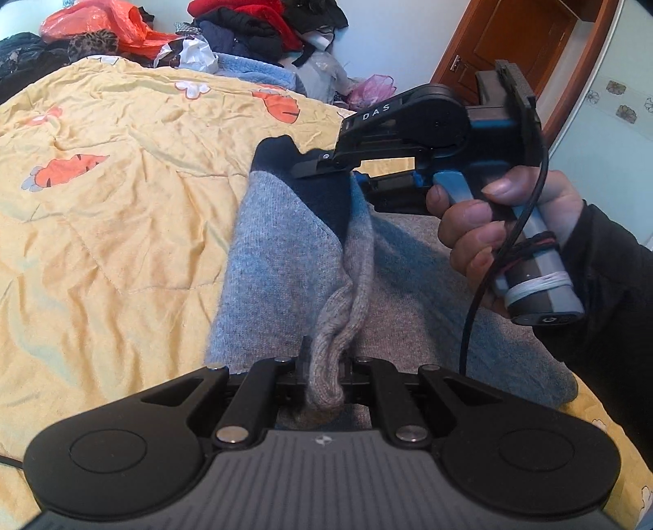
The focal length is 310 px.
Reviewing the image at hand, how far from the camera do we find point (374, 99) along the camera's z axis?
1.770m

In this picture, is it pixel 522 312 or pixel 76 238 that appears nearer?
pixel 522 312

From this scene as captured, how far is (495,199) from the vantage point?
0.148 meters

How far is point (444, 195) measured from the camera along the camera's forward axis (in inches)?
6.96

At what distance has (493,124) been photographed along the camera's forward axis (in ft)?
0.462

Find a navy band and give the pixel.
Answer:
(329,198)

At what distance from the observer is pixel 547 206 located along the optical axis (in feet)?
0.462

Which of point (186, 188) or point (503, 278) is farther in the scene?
point (186, 188)

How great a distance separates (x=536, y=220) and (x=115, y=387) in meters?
0.239

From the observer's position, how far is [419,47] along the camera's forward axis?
173.0cm

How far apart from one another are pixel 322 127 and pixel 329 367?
0.455 meters

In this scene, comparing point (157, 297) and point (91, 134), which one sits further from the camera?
point (91, 134)

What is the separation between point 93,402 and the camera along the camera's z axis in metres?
0.108

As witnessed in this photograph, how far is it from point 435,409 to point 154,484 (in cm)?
7.2

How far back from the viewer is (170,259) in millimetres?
186

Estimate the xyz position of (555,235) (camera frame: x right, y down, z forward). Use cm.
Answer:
(12.7, -1.9, 13.0)

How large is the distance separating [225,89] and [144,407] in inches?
22.49

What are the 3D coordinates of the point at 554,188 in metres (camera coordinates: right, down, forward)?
(0.136, -0.049, 0.136)
